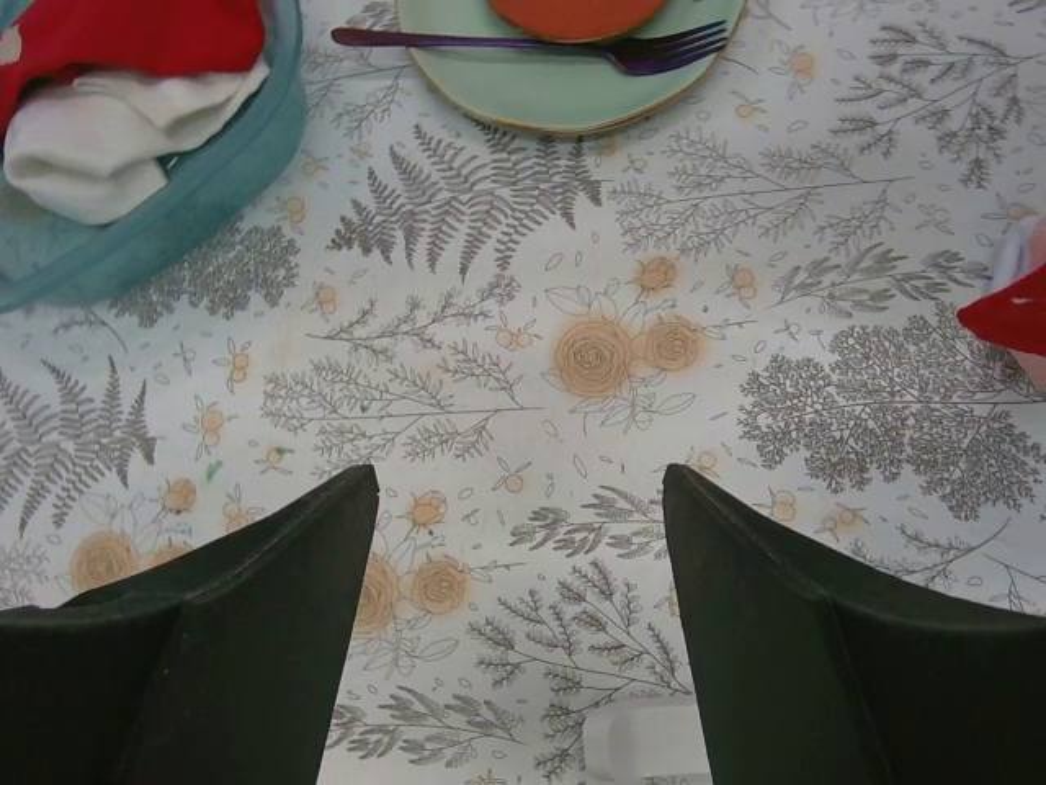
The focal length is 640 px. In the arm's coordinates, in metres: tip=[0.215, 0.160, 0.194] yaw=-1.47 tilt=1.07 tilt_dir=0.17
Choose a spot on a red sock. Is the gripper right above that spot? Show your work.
Red sock: at (71, 36)
Where the gripper would land: (569, 505)
Error right in the image ~ -0.270 m
Error up in the image ~ 0.255 m
Image right, in the arm's axes = (cos(yaw), sin(yaw)) = (cos(-1.47), sin(-1.47)) = (0.101, -0.995)
Image up, in the arm's axes = (-sin(yaw), cos(yaw)) = (0.995, 0.101)
Move = error right * image right + error up * image up = -0.270 * (0.101, -0.995) + 0.255 * (0.995, 0.101) = (0.226, 0.294) m
Goal = tip + move = (0.215, 0.160) + (0.226, 0.294) = (0.441, 0.454) m
Length of the move = sqrt(0.226**2 + 0.294**2) = 0.371 m
Lined up (within 0.02 m)? 0.371 >= 0.02, so no
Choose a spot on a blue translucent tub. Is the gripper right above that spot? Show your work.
Blue translucent tub: at (67, 278)
Where the gripper would land: (569, 505)
Error right in the image ~ -0.225 m
Error up in the image ~ 0.101 m
Image right, in the arm's axes = (cos(yaw), sin(yaw)) = (cos(-1.47), sin(-1.47)) = (0.101, -0.995)
Image up, in the arm's axes = (-sin(yaw), cos(yaw)) = (0.995, 0.101)
Move = error right * image right + error up * image up = -0.225 * (0.101, -0.995) + 0.101 * (0.995, 0.101) = (0.078, 0.234) m
Goal = tip + move = (0.215, 0.160) + (0.078, 0.234) = (0.293, 0.394) m
Length of the move = sqrt(0.078**2 + 0.234**2) = 0.247 m
Lined up (within 0.02 m)? 0.247 >= 0.02, so no
